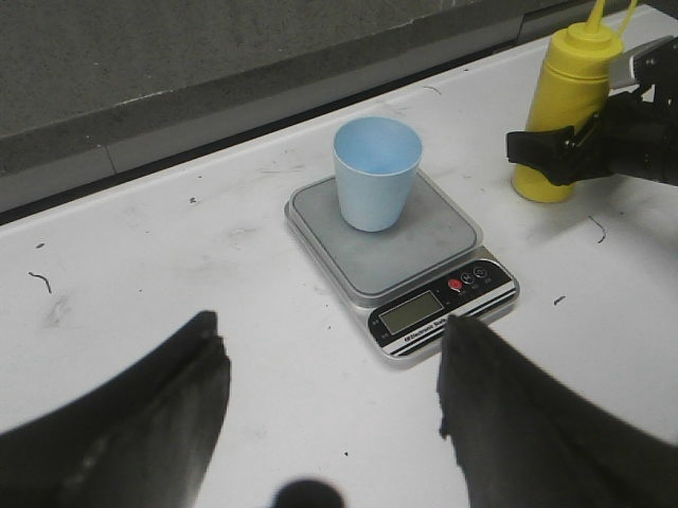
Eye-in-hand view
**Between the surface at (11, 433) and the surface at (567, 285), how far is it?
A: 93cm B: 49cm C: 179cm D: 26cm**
B: 49cm

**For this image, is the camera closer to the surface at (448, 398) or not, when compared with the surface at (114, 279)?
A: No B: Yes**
B: Yes

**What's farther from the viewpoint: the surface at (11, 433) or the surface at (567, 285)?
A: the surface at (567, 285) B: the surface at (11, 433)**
A: the surface at (567, 285)

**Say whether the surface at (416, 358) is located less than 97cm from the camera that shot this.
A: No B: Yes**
B: Yes

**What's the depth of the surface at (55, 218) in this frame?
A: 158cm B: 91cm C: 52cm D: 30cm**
C: 52cm

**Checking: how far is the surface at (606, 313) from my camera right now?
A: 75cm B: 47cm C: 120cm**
B: 47cm

